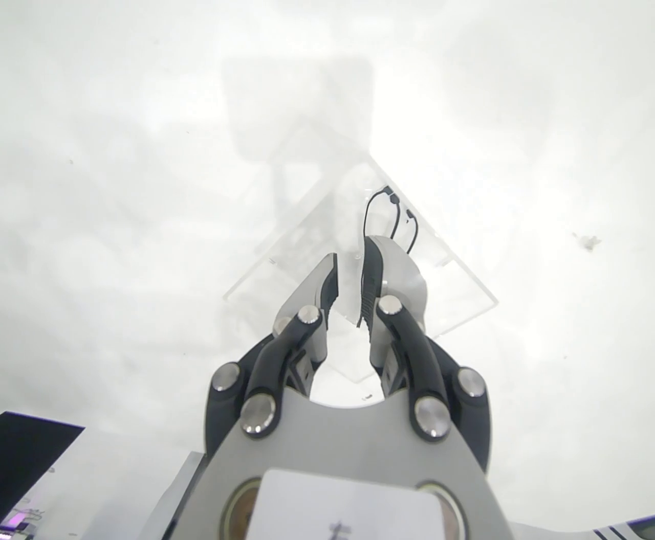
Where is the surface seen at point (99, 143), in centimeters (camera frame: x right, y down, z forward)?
(-12.7, -5.6, 11.7)

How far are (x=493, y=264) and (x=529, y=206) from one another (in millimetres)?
39

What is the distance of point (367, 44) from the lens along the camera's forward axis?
0.097 metres

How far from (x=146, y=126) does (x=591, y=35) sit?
204mm

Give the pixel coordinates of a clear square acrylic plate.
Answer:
[461,292]

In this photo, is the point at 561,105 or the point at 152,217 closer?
the point at 561,105

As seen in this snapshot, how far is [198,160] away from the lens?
120 millimetres

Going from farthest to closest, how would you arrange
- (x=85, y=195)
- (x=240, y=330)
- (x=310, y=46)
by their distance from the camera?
(x=240, y=330)
(x=85, y=195)
(x=310, y=46)

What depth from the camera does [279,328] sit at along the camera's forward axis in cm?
8.3

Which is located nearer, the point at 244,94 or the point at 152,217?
the point at 244,94

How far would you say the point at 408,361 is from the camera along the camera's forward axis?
6.8 centimetres

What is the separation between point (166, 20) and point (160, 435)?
1.199ft

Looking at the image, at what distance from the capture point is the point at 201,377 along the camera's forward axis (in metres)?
0.204

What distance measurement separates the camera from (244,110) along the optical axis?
109 mm

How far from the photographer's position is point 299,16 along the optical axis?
9.4 centimetres

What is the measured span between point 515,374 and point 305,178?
22.9 centimetres

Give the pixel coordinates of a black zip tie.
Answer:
[394,199]

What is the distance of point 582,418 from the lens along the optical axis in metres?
0.220

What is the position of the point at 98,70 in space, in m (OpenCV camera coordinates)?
(-0.113, -0.083, 0.103)
